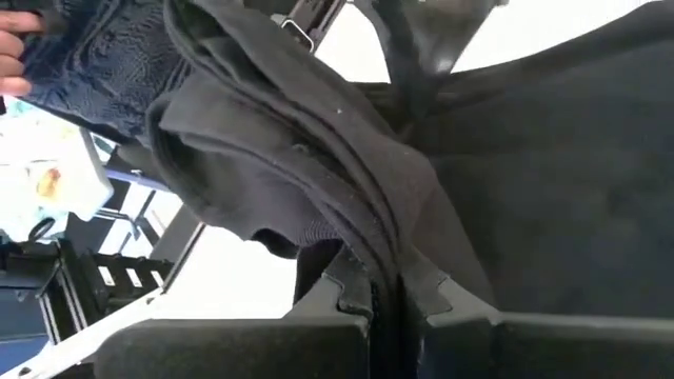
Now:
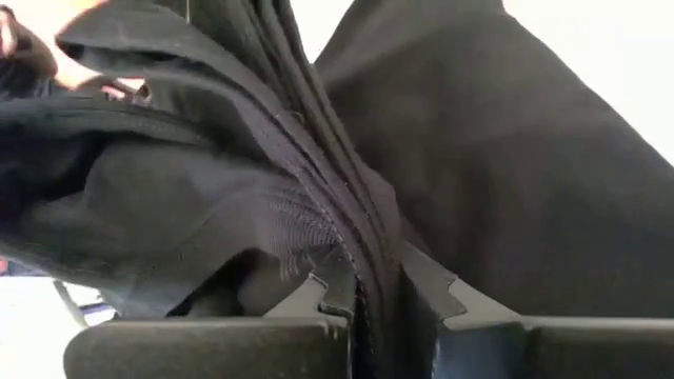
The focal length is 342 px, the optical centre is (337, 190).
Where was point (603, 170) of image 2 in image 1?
out of view
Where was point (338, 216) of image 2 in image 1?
moved
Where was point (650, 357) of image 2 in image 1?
on the gripper
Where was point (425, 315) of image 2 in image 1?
on the gripper
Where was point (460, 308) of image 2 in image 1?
on the gripper
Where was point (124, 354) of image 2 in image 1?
on the gripper
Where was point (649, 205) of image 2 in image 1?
out of view
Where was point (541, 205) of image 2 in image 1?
out of view
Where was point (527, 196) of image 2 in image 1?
out of view
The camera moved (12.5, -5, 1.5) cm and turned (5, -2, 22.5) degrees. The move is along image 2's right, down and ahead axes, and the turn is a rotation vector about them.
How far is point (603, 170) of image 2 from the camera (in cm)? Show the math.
Match in image 1: out of view, so can't triangulate
Depth: about 13.4 cm
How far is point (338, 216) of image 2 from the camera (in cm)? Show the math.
Match in image 1: it moved, so can't triangulate
Depth: about 8.4 cm
